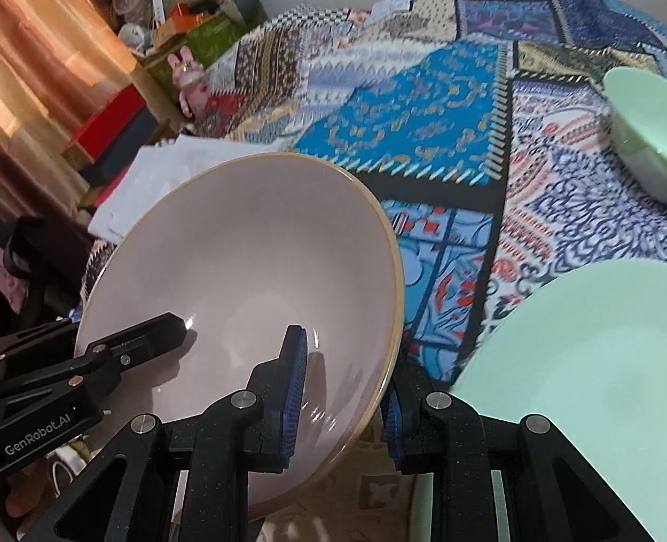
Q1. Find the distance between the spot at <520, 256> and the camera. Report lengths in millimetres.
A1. About 162 millimetres from the camera.

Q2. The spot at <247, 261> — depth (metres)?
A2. 0.169 metres or so.

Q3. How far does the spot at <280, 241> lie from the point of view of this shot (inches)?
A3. About 6.3 inches.

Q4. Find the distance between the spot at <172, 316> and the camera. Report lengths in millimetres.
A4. The depth is 152 millimetres.

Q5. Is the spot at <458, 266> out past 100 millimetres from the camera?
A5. Yes

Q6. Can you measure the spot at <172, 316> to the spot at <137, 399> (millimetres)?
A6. They're about 48 millimetres apart.

